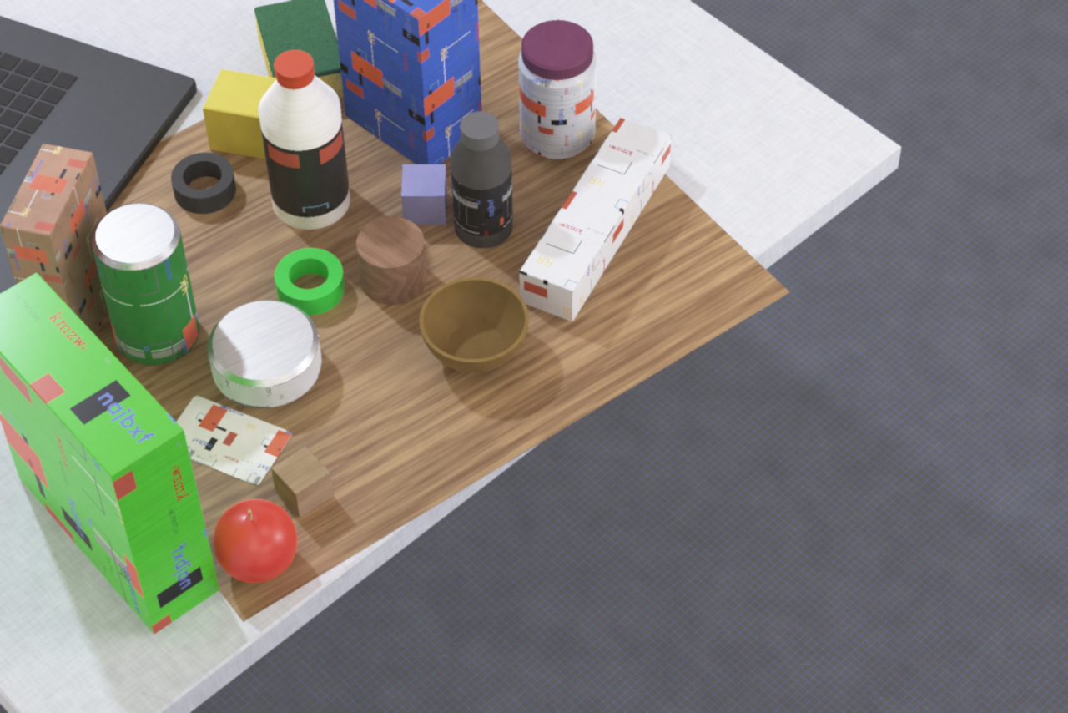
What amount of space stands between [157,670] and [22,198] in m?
0.36

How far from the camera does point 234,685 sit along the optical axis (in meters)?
2.41

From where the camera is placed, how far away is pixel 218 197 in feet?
6.01

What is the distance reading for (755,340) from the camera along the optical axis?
2.70 m

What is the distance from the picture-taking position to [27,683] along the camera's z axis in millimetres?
1571

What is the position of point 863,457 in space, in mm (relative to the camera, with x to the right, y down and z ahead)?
(380, 117, 2589)

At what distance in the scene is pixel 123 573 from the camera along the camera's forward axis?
61.54 inches

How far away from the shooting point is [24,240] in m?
1.64

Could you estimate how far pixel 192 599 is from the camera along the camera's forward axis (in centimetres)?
159.9

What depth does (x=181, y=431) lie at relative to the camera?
4.795 feet

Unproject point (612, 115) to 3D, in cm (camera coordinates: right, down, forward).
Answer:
(6.7, -20.5, 190.7)

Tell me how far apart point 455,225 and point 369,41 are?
0.536 feet

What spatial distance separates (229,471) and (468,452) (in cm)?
18.0

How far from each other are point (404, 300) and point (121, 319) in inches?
8.82

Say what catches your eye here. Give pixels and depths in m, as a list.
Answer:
- bottle (481, 183): 1.754 m
- cube (424, 194): 1.805 m

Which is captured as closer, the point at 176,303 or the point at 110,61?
the point at 176,303

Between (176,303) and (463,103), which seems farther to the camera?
(463,103)

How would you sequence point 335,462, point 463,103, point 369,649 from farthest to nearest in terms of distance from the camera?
1. point 369,649
2. point 463,103
3. point 335,462
